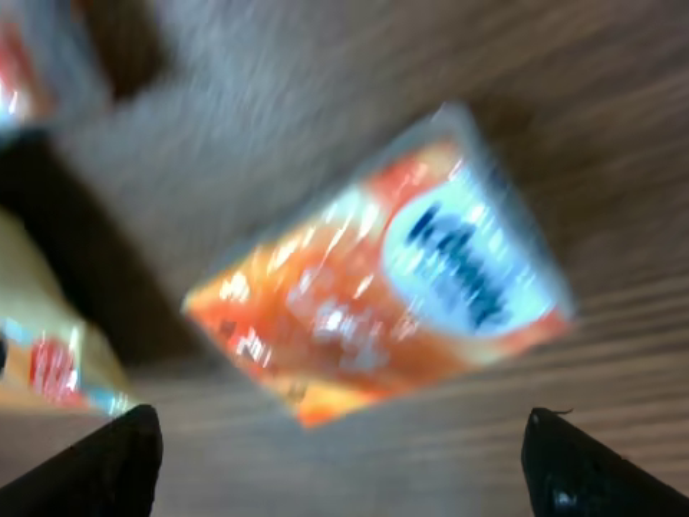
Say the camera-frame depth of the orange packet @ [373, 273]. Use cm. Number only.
9.5
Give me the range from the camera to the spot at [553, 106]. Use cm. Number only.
9.8
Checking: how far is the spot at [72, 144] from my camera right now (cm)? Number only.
13.2
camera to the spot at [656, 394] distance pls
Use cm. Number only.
12.9
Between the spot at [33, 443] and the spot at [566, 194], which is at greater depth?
spot at [33, 443]
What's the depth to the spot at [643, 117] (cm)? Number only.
9.5
